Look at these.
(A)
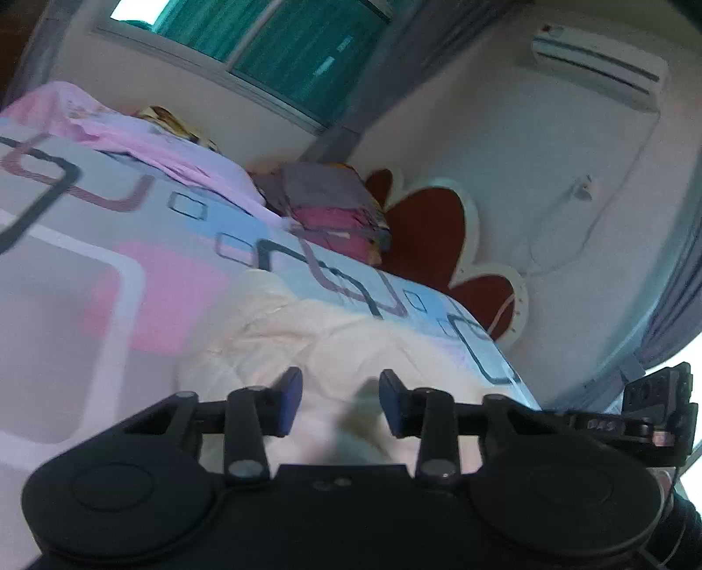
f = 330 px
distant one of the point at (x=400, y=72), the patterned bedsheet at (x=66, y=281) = The point at (x=400, y=72)
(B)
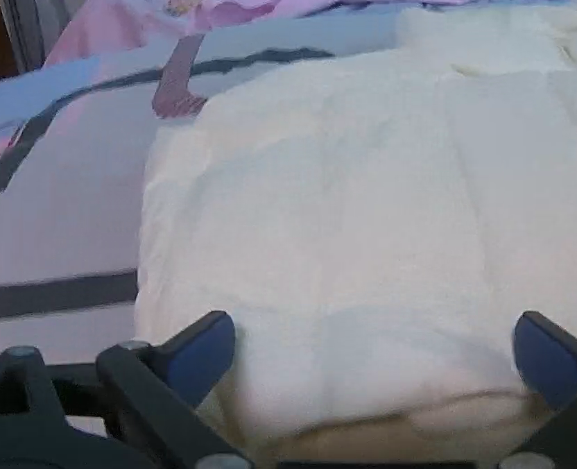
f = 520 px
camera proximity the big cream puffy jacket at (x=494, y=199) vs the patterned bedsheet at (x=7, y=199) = The big cream puffy jacket
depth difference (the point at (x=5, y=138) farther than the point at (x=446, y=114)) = 0.14m
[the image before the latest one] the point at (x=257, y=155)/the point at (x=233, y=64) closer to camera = The point at (x=233, y=64)
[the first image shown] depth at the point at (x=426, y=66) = 1.62m
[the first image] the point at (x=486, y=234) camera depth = 1.39m
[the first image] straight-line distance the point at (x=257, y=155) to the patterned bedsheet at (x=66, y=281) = 1.71m
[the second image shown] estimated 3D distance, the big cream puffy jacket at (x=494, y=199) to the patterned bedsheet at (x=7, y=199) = 0.29m
